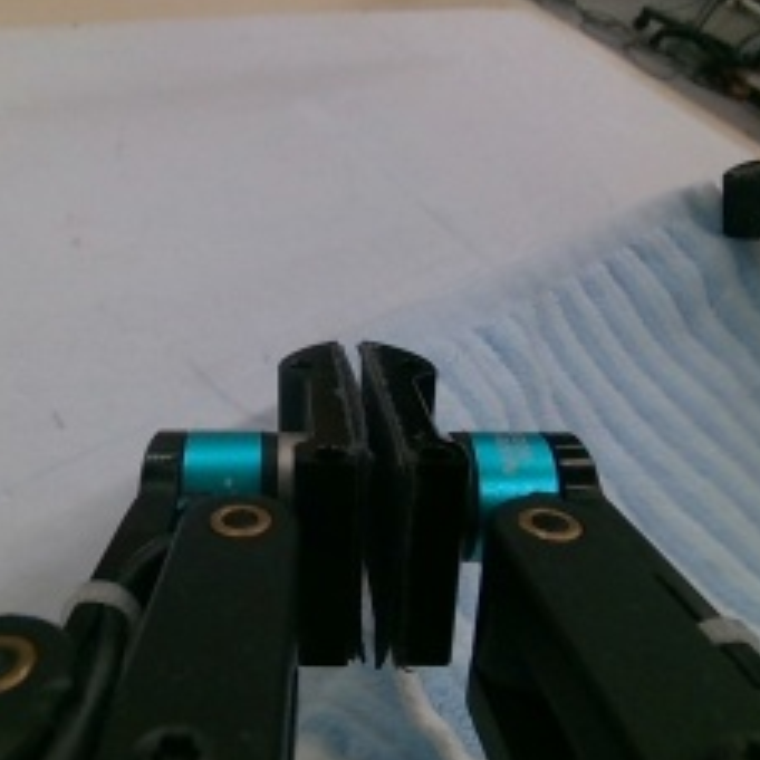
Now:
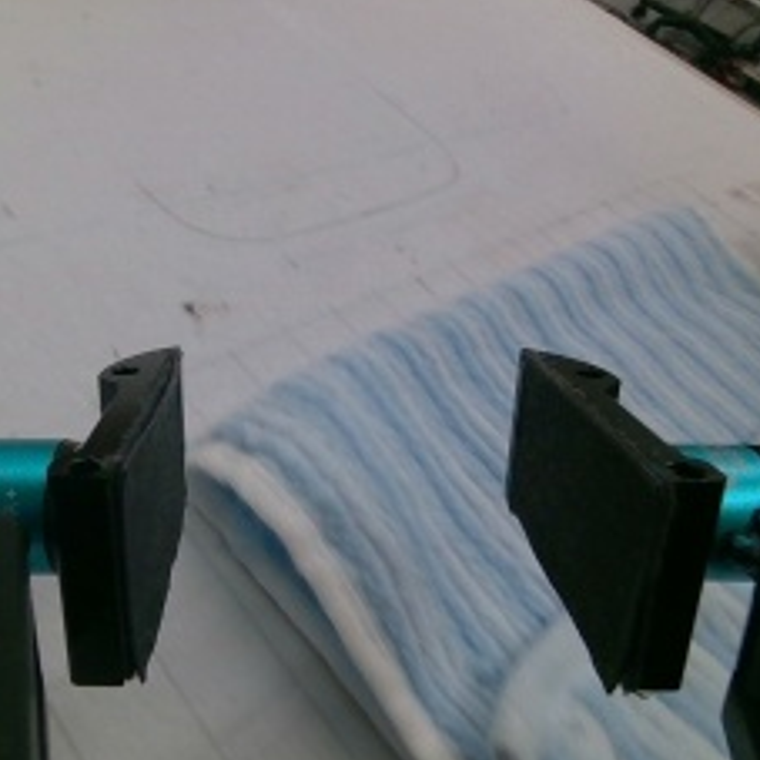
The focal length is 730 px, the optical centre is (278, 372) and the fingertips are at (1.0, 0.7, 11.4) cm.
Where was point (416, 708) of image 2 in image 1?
out of view
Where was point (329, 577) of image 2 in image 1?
out of view
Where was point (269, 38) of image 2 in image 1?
[302, 144]
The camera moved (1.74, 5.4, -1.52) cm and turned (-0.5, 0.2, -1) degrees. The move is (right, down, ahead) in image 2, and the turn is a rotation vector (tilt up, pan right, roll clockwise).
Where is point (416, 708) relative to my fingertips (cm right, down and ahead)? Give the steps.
Match in image 1: out of view, so can't triangulate
Estimated depth ~ 12.1 cm
Right of the camera = (x - centre x) * depth / focal length = (416 - 278) * 12.1 / 730 = 2.3 cm
Down from the camera = (y - centre y) * depth / focal length = (708 - 372) * 12.1 / 730 = 5.6 cm
From the fingertips = (right, down, depth) - fingertips = (2.3, 5.6, 12.1) - (1.0, 0.7, 11.4) = (1.3, 4.9, 0.7) cm
Would the fingertips close on that exact spot? no
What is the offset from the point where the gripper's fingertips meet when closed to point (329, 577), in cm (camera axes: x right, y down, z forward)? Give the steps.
Match in image 1: out of view, so can't triangulate
Estimated depth ~ 14.0 cm
Right of the camera = (x - centre x) * depth / focal length = (329 - 278) * 14.0 / 730 = 1.0 cm
Down from the camera = (y - centre y) * depth / focal length = (577 - 372) * 14.0 / 730 = 3.9 cm
From the fingertips = (right, down, depth) - fingertips = (1.0, 3.9, 14.0) - (1.0, 0.7, 11.4) = (0.0, 3.2, 2.6) cm
Would the fingertips close on that exact spot? no
